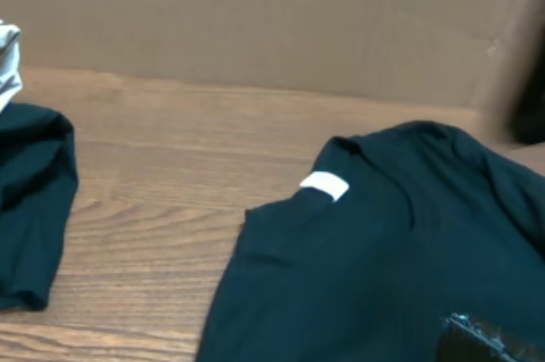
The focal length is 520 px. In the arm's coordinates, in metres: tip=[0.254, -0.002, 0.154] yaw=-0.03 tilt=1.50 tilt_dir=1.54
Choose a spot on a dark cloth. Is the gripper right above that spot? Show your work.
Dark cloth: at (452, 235)
Going straight down, the gripper lands: below the image
Gap right in the image ≈ 0.220 m
Gap up in the image ≈ 0.255 m
Image right, in the arm's axes = (cos(yaw), sin(yaw)) = (cos(-0.03), sin(-0.03)) = (1.000, -0.030)
Image up, in the arm's axes = (-sin(yaw), cos(yaw)) = (0.030, 1.000)
Move = gap right × image right + gap up × image up = 0.220 × (1.000, -0.030) + 0.255 × (0.030, 1.000) = (0.228, 0.248) m
New position = tip + move = (0.254, -0.002) + (0.228, 0.248) = (0.482, 0.246) m
Distance to move = √(0.228² + 0.248²) = 0.337 m
Lined up (within 0.02 m)? 0.337 ≥ 0.02, so no
